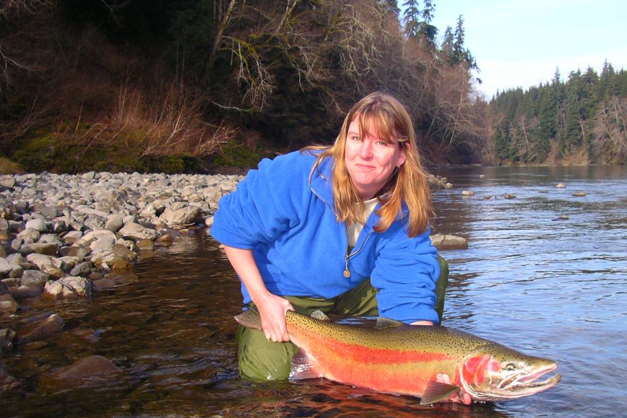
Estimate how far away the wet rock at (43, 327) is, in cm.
462.1
